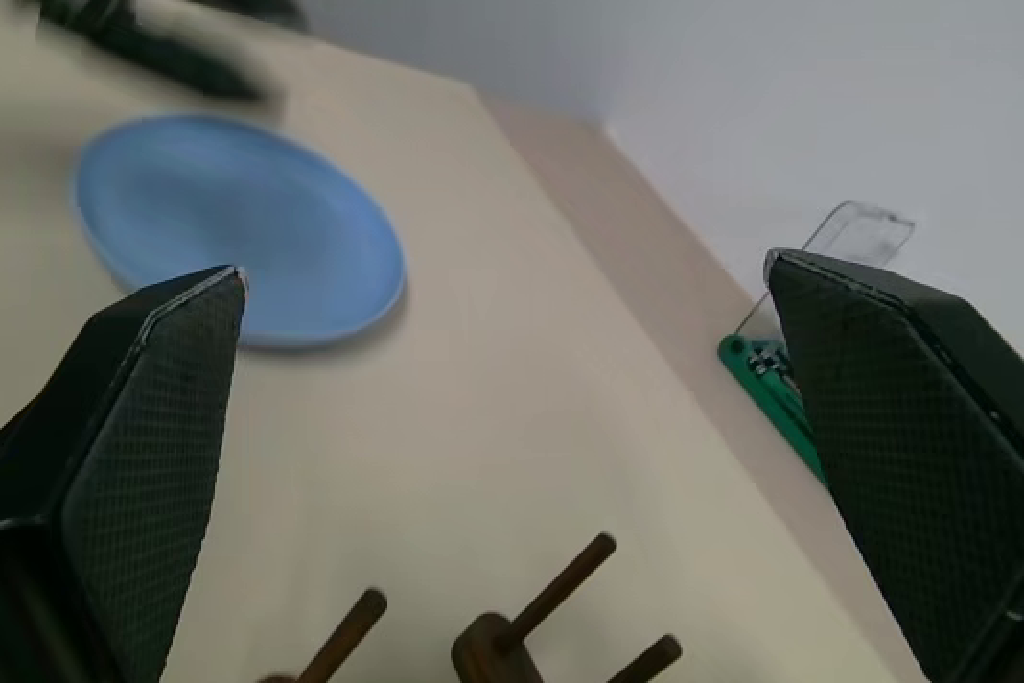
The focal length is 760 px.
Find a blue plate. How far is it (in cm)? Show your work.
Location: (177, 194)
Edges: (82, 153), (393, 303)
Span in pixels = √((393 − 82)² + (303 − 153)²) = 345 px
Actual span ≈ 19.2 cm
Depth = focal length × actual span / span in pixels = 760 × 19.2 / 345 = 42.3 cm
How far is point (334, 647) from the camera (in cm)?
24.3
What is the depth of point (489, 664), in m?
0.29
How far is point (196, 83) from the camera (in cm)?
31.3
